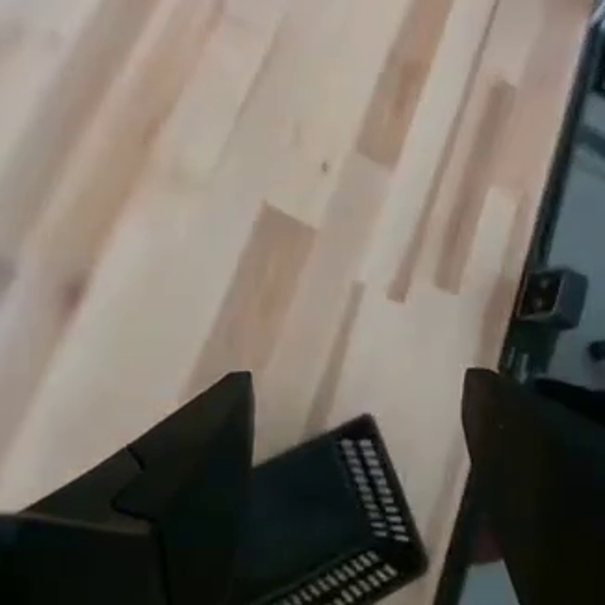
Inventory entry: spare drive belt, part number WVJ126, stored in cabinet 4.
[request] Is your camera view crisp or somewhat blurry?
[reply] The view is somewhat blurry, with soft detail across the wood grain.
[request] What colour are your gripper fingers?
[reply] Black
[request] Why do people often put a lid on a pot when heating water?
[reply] A lid traps heat and steam, so the water boils sooner.
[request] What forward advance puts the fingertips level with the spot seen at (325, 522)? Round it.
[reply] 10 inches
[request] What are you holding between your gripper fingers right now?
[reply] Nothing that can be seen
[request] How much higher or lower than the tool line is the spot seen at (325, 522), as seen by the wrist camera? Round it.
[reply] Down 10 inches
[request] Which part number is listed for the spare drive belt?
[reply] The spare drive belt's part number is WVJ126.
